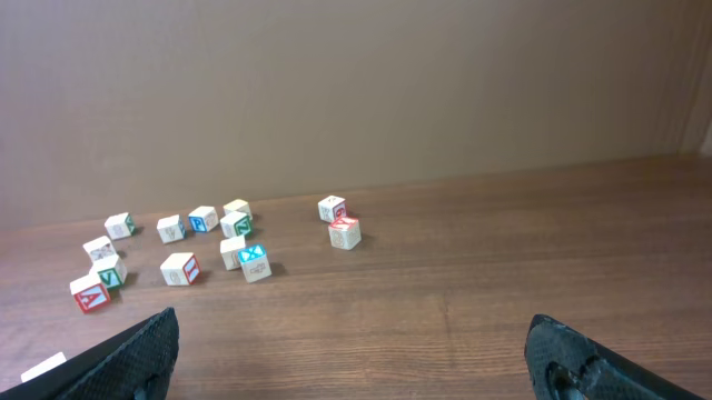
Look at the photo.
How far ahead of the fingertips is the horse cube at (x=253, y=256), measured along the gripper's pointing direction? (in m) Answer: Close to 0.287 meters.
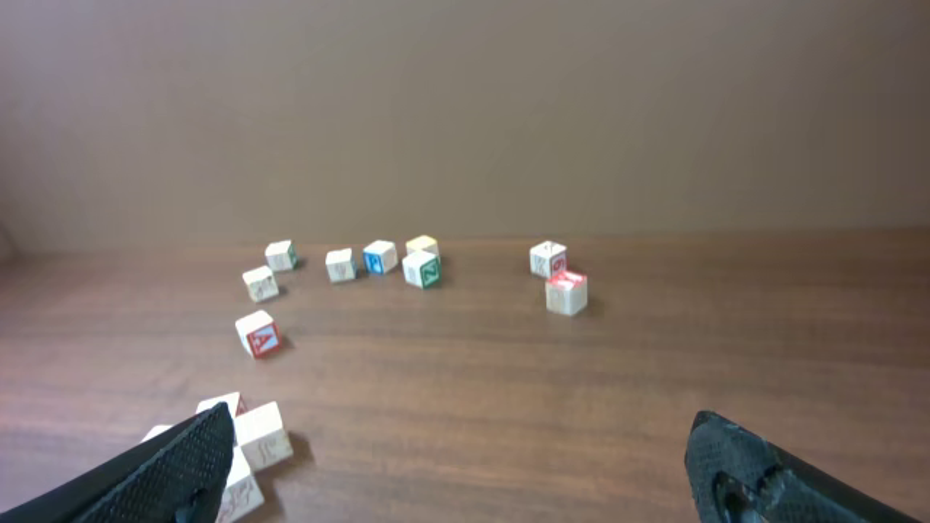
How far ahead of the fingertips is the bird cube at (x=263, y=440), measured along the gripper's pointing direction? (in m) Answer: Close to 0.168 meters.
